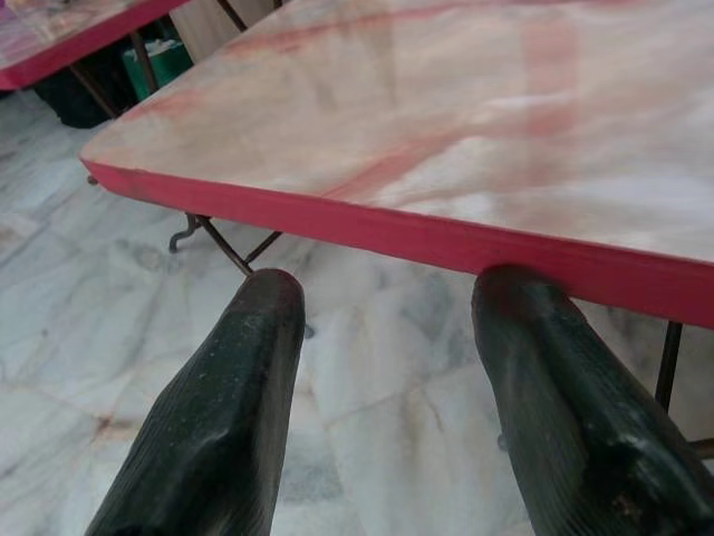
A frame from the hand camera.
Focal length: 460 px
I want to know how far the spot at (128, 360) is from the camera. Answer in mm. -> Around 1157 millimetres.
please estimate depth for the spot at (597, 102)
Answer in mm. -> Around 127 millimetres.
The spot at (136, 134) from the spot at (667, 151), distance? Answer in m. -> Around 0.220 metres.
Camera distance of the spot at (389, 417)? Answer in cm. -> Around 86.8 centimetres.
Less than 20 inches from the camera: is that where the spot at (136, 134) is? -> Yes.
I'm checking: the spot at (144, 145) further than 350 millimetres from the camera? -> No.
